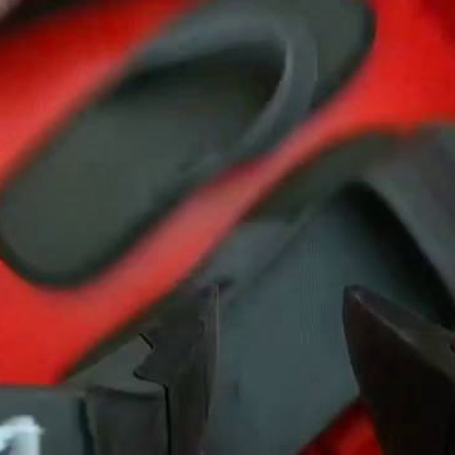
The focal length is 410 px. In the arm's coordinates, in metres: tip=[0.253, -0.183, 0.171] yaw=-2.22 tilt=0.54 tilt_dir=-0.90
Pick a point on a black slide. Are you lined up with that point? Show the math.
Black slide: pixel (223, 84)
Going straight down, the gripper lands at: (219, 297)
Offset right in the image: about -0.002 m
Offset up in the image: about 0.142 m
Image right, in the arm's axes = (cos(yaw), sin(yaw)) = (cos(-2.22), sin(-2.22)) = (-0.605, -0.797)
Image up, in the arm's axes = (-sin(yaw), cos(yaw)) = (0.797, -0.605)
Move = offset right * image right + offset up * image up = -0.002 * (-0.605, -0.797) + 0.142 * (0.797, -0.605) = (0.114, -0.084) m
Goal = tip + move = (0.253, -0.183) + (0.114, -0.084) = (0.367, -0.267) m
Distance to move = sqrt(0.114^2 + (-0.084)^2) = 0.142 m
Lined up (within 0.02 m)? 0.142 >= 0.02, so no
